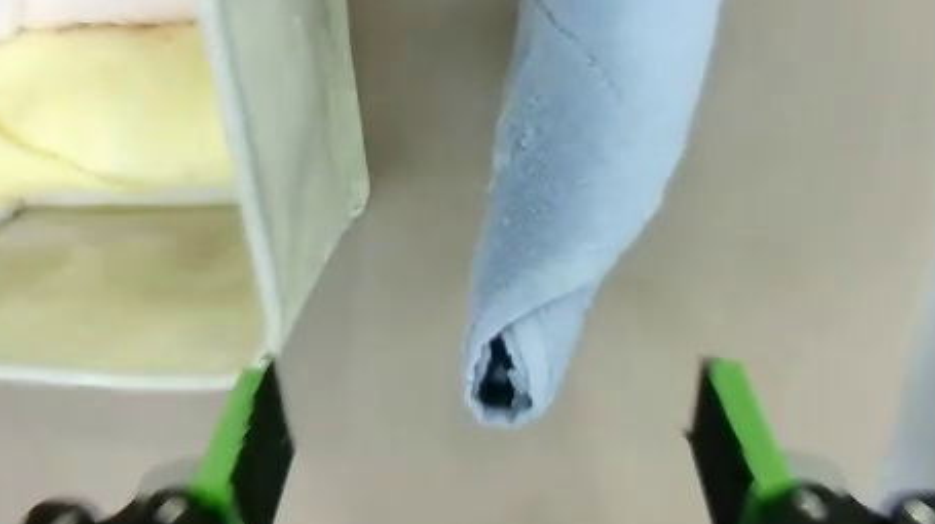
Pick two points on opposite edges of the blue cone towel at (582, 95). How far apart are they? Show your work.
Actual size: about 6.2 cm
Endpoints: (507, 79), (690, 118)
Size in the image = sqrt((690 - 507)^2 + (118 - 79)^2) = 187 px
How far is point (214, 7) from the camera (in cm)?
20.0
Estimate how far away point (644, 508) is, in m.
0.457
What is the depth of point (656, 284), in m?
0.392
